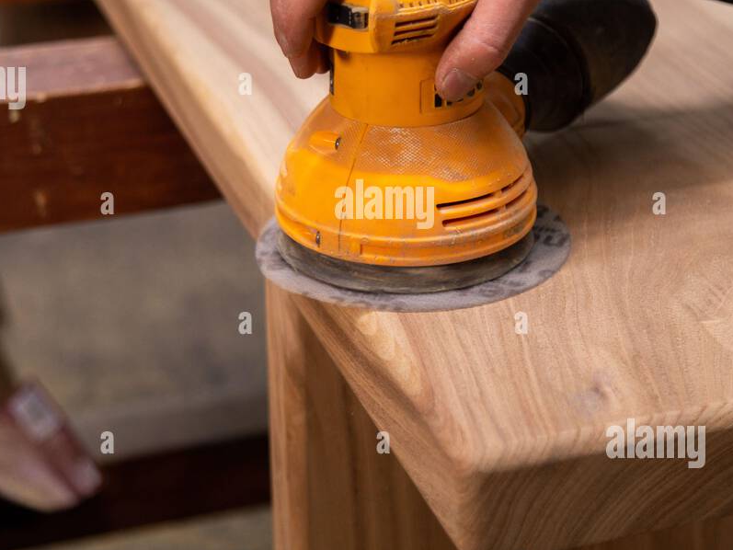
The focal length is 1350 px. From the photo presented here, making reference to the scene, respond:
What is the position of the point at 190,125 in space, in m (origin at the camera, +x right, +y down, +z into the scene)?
(-0.13, -0.11, 1.01)

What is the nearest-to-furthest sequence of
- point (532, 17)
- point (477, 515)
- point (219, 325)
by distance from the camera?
point (477, 515), point (532, 17), point (219, 325)

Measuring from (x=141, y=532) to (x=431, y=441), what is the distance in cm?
146

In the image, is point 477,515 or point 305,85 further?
point 305,85

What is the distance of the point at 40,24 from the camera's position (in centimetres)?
241

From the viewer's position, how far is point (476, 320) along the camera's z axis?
0.73 metres

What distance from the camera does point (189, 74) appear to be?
3.28ft

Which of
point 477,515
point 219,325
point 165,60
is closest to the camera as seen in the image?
point 477,515

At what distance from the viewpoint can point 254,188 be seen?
34.5 inches

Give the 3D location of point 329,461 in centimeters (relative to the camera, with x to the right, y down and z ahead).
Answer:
(-3, 13, 95)

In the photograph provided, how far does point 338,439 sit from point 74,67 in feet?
1.41

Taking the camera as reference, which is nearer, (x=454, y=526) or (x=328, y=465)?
(x=454, y=526)

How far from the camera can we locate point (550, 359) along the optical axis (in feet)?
2.27

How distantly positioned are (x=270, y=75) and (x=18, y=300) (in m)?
1.75

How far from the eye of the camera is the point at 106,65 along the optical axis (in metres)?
1.17

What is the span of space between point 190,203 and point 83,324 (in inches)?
55.8

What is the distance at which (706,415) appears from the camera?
0.64m

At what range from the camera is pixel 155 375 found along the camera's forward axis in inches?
95.4

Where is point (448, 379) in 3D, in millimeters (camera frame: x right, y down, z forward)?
(41, 52, 674)

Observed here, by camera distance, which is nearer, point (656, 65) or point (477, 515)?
point (477, 515)

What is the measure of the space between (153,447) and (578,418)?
3.65 ft

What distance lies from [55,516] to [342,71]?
107 centimetres

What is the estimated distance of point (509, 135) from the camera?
78cm
